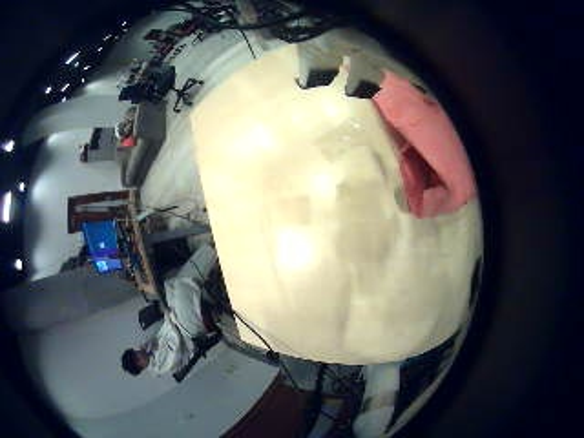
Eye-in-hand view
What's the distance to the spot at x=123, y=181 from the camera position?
2808 mm.
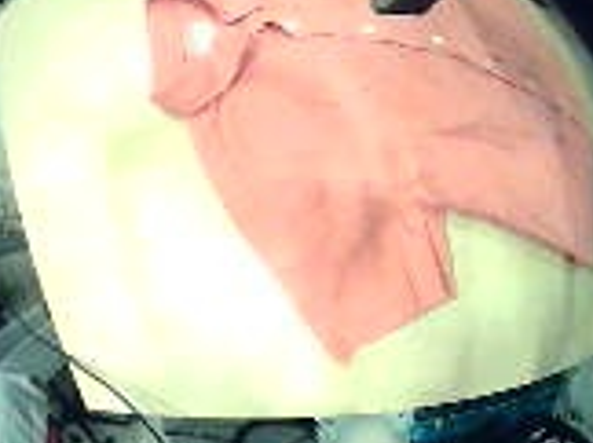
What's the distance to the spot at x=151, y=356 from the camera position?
277 mm.
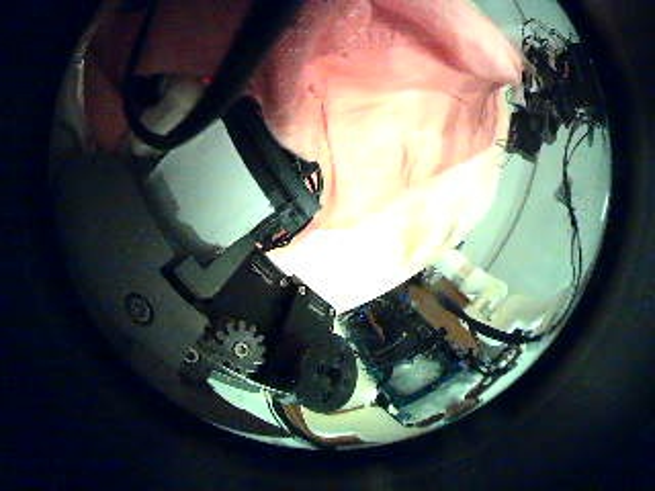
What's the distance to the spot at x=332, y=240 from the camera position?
207 mm.
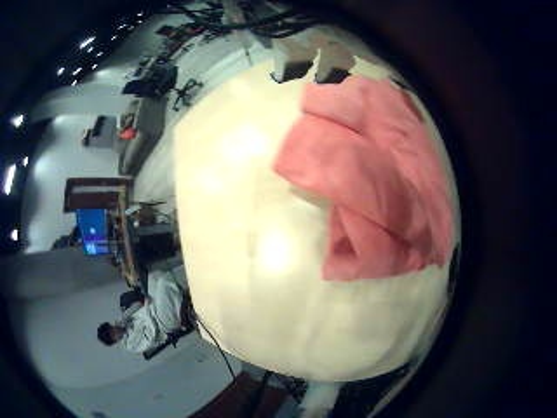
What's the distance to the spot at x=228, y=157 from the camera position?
241 mm.
